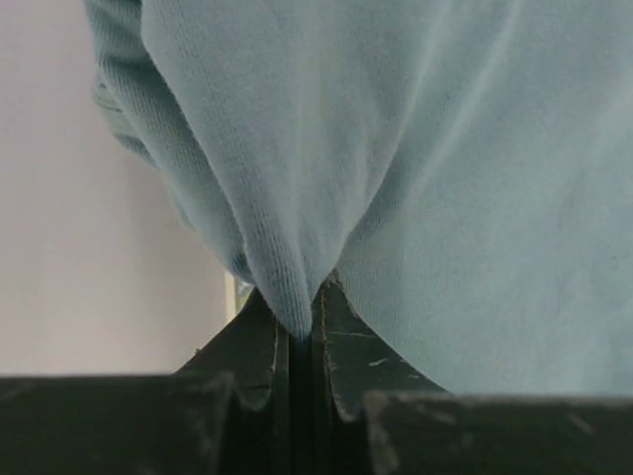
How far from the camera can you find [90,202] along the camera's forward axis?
1.040 ft

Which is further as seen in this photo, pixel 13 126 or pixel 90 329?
pixel 90 329

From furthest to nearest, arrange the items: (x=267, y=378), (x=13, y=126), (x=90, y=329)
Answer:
(x=90, y=329) > (x=13, y=126) > (x=267, y=378)

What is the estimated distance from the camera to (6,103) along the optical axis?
0.27 metres

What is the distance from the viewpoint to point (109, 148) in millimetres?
328

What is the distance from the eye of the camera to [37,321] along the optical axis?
291mm

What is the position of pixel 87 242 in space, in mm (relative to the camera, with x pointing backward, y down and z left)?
(-318, 3, 132)

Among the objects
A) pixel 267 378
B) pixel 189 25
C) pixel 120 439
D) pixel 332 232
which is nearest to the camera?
pixel 120 439

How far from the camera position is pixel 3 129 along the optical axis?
10.44 inches

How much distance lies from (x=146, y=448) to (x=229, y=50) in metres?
0.08

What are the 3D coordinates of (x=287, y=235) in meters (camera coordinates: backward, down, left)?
(-0.108, -0.001, 0.006)

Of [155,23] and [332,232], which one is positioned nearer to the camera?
[155,23]

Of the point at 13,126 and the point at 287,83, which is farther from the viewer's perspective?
the point at 13,126

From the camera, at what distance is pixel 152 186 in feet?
1.19

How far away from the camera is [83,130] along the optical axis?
309 millimetres

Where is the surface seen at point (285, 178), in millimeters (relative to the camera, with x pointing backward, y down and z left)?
(-108, -12, 6)

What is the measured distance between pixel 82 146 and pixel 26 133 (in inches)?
1.41

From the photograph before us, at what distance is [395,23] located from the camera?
138 mm

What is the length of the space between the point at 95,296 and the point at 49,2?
0.540 feet

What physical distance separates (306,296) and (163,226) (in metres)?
0.28

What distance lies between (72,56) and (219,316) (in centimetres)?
22.0

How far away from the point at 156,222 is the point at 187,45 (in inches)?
11.18

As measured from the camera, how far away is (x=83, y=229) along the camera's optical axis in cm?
31.4
